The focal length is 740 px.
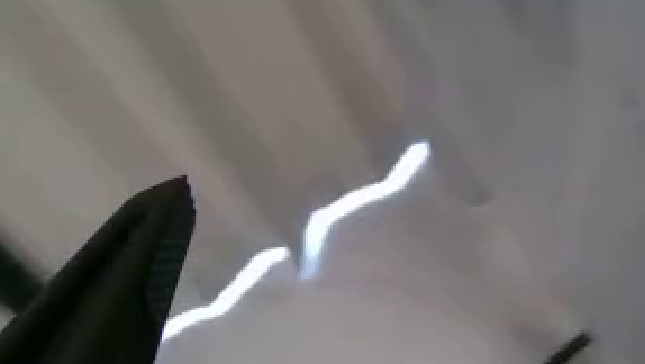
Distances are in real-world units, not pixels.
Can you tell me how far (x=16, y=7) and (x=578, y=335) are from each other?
36.38 inches

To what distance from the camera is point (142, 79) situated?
1.185 meters

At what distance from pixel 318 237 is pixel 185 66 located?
1.362ft

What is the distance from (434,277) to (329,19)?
1.563ft

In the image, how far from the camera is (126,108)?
1203 millimetres

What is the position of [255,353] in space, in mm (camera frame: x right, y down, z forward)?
(-116, 304, 1300)

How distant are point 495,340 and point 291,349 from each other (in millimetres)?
363

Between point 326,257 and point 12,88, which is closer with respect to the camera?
point 12,88

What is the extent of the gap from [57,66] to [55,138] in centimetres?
11.4

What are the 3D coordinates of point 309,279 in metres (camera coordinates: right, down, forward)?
(-0.023, 0.182, 1.362)

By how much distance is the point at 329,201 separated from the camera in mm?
1445

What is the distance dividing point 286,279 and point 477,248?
0.367 meters

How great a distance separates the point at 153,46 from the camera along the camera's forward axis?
1.168m

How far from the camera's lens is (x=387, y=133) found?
1.428 meters

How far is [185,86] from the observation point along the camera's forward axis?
121.5 centimetres

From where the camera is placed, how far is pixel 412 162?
144.0 cm

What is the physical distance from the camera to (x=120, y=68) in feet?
3.817

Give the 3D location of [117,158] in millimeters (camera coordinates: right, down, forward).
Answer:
(-326, -36, 1233)

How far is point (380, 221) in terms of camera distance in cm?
138.8

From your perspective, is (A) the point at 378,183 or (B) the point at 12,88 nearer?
(B) the point at 12,88
